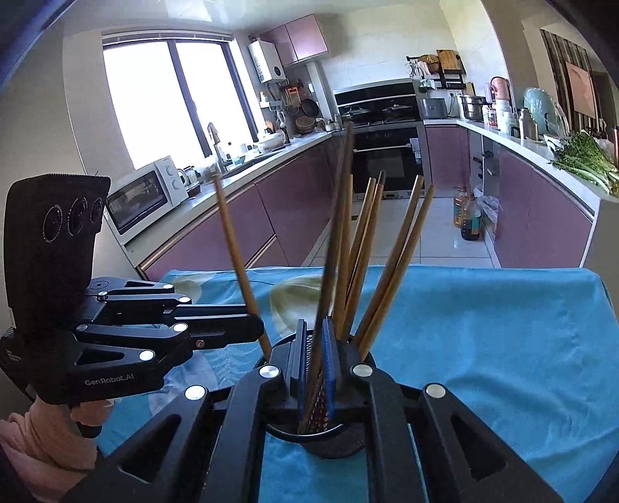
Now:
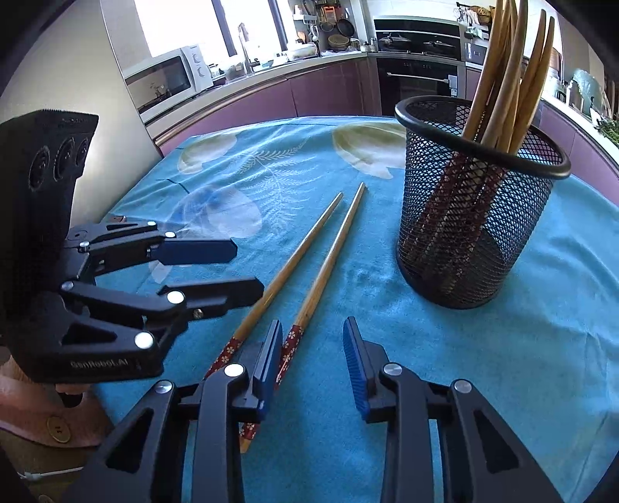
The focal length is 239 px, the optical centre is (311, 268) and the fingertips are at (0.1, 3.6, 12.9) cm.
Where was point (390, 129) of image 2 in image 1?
[316, 285]
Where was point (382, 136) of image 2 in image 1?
[308, 294]
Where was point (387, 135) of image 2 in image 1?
[312, 293]
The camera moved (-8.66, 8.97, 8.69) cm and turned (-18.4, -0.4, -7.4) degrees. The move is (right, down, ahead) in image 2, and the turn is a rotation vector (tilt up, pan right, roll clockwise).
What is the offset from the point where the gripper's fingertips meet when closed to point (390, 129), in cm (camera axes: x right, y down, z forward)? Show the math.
Match in image 1: (316, 285)
Lens distortion: too large to triangulate
Estimated depth: about 25.5 cm
Right of the camera: about 10.2 cm
Down from the camera: about -17.7 cm
Offset = (right, down, depth) - fingertips = (10.2, -17.7, 25.5) - (0.1, 3.6, 12.9) = (10.1, -21.3, 12.6) cm
Between the fingers? no
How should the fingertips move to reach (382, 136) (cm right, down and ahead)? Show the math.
Match in image 1: (308, 294)
Lens distortion: too large to triangulate
Estimated depth: about 25.3 cm
Right of the camera: about 8.8 cm
Down from the camera: about -16.3 cm
Offset = (right, down, depth) - fingertips = (8.8, -16.3, 25.3) - (0.1, 3.6, 12.9) = (8.7, -19.9, 12.4) cm
Between the fingers? no
